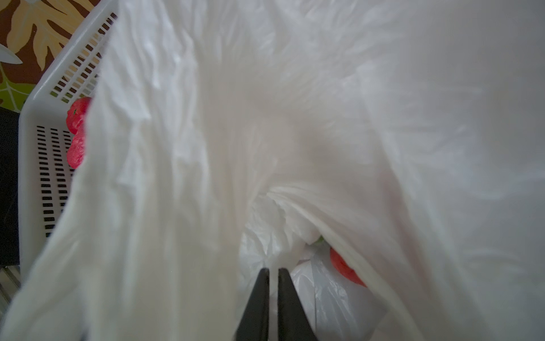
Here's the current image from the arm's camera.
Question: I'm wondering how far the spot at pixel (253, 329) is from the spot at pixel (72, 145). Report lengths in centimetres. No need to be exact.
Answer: My estimate is 36 cm.

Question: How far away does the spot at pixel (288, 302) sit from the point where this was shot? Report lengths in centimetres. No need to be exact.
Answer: The depth is 7 cm.

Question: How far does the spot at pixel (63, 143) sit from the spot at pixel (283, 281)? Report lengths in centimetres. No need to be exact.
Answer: Roughly 41 cm.

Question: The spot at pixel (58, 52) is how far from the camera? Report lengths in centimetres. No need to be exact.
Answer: The spot at pixel (58, 52) sits about 44 cm away.

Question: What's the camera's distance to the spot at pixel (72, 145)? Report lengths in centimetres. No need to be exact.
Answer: Close to 28 cm.

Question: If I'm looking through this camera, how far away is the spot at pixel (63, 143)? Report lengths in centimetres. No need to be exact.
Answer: Its depth is about 30 cm.

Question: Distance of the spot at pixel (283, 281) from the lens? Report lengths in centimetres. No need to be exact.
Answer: I'd estimate 9 cm.

